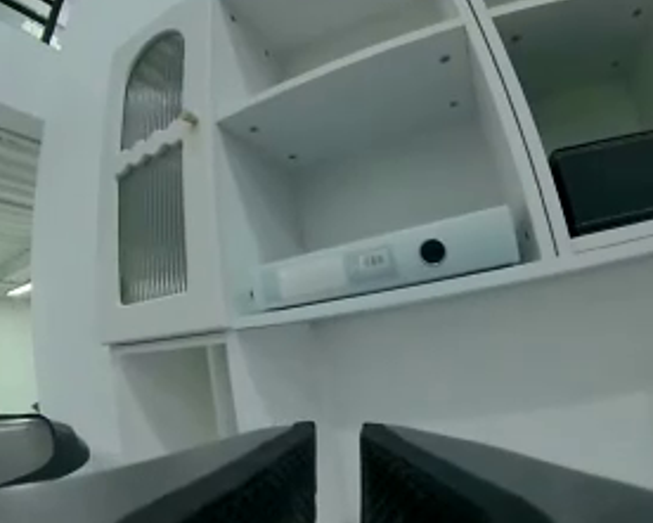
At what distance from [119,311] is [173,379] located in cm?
19.9

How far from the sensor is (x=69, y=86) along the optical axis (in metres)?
1.445

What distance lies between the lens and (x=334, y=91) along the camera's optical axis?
1.657ft

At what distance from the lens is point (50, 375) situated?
3.917 feet

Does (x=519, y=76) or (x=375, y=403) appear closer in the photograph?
(x=519, y=76)

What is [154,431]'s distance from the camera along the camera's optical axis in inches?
24.11

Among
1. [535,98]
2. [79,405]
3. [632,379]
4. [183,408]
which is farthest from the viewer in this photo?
[79,405]

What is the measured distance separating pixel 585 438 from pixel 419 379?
301 mm

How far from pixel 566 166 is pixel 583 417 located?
0.423 meters

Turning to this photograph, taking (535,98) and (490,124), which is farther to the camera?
(535,98)

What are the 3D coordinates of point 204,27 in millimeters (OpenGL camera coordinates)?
(-227, 430, -574)

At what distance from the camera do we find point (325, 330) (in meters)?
0.689

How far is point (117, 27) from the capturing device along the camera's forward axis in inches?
51.80

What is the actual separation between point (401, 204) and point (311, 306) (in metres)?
0.310

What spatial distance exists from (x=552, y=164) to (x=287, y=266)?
33.0 cm

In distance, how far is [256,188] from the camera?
61.3cm

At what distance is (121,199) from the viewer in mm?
614

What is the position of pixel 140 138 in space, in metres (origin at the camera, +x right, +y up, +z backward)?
(-0.350, 0.230, -0.614)

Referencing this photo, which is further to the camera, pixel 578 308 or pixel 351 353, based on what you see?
pixel 351 353

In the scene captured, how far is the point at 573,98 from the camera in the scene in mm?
532

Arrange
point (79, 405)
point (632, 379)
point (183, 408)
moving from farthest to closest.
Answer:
1. point (79, 405)
2. point (183, 408)
3. point (632, 379)

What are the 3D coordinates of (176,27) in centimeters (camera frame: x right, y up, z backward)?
(-30.3, 46.6, -61.3)

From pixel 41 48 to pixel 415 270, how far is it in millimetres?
2403
